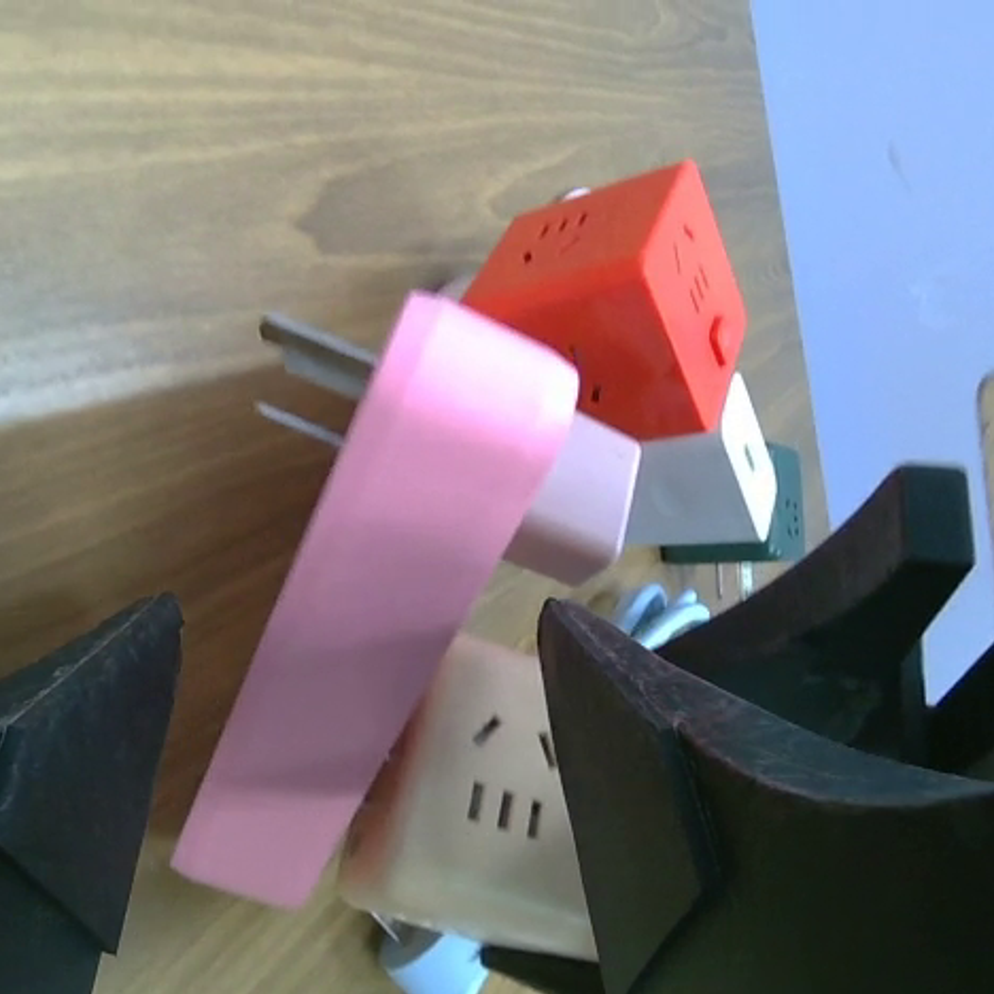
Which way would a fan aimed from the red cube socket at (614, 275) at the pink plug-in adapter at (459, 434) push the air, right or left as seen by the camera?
left
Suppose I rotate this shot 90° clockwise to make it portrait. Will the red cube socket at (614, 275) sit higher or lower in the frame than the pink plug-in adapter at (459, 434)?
lower
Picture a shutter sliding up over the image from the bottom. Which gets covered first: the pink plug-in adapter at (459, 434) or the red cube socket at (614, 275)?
the pink plug-in adapter
